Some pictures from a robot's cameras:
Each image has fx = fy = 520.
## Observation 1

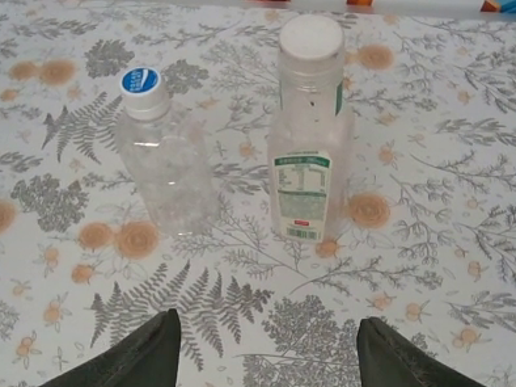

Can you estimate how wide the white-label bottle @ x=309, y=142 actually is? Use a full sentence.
For the white-label bottle @ x=309, y=142, the width is 0.056 metres.

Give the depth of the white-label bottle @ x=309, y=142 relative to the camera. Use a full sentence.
In this image, the depth of the white-label bottle @ x=309, y=142 is roughly 0.351 metres.

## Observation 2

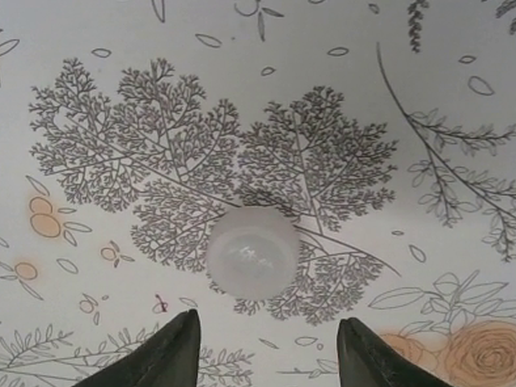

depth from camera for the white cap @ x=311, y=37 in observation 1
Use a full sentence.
In camera coordinates, the white cap @ x=311, y=37 in observation 1 has a depth of 0.298 metres.

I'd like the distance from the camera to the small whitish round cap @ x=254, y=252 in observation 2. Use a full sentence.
The camera's distance to the small whitish round cap @ x=254, y=252 in observation 2 comes out to 0.176 metres.

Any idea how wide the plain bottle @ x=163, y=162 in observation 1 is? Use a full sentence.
The real width of the plain bottle @ x=163, y=162 in observation 1 is roughly 0.062 metres.

